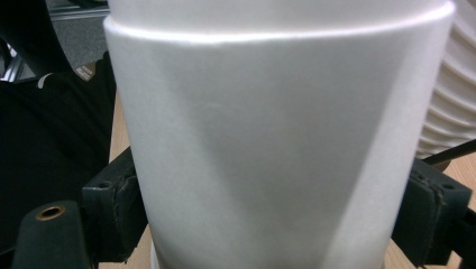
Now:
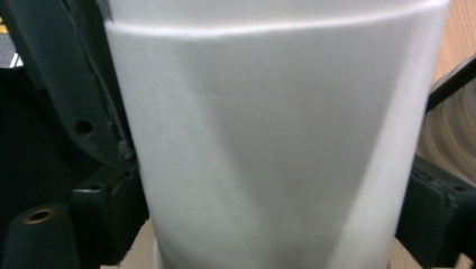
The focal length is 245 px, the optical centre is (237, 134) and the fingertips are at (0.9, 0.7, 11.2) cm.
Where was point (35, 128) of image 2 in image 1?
[33, 125]
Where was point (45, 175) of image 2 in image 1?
[45, 166]
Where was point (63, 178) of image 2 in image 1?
[64, 170]
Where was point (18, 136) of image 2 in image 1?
[18, 132]
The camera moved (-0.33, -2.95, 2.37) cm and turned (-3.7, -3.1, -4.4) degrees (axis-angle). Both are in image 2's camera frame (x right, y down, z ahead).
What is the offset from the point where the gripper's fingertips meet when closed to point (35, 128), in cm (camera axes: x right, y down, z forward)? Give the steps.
Same point in image 1: (33, 125)
Lens distortion: small
Corrected for the turn = (33, 125) rotated by (3.7, 3.1, 4.4) degrees = (55, 95)
Disparity in y = 95 - 128 = -33 px
Pixels from centre = 95 - 134 = -39 px
Depth = (focal length × move down - pixels from centre × move ahead) / disparity = (245 × (-2.95) - (-39) × 2.37) / (-33) = (-722.75 - (-92.43)) / (-33) = -630.32 / (-33) = 19.1 cm
Right of the camera ≈ -16.0 cm
Down from the camera ≈ -0.5 cm
Offset = (right, down, depth) - fingertips = (-16.0, -0.5, 19.1) - (0.9, 0.7, 11.2) = (-16.9, -1.2, 7.9) cm
Between the fingers? no
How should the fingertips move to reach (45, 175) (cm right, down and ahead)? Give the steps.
Same point in image 1: (45, 166)
Lens distortion: small
Corrected for the turn = (45, 166) rotated by (3.7, 3.1, 4.4) degrees = (65, 135)
Disparity in y = 135 - 175 = -40 px
Pixels from centre = 135 - 134 = 1 px
Depth = (focal length × move down - pixels from centre × move ahead) / disparity = (245 × (-2.95) - 1 × 2.37) / (-40) = (-722.75 - 2.37) / (-40) = -725.12 / (-40) = 18.1 cm
Right of the camera ≈ -14.4 cm
Down from the camera ≈ 3.1 cm
Offset = (right, down, depth) - fingertips = (-14.4, 3.1, 18.1) - (0.9, 0.7, 11.2) = (-15.3, 2.4, 6.9) cm
Between the fingers? no
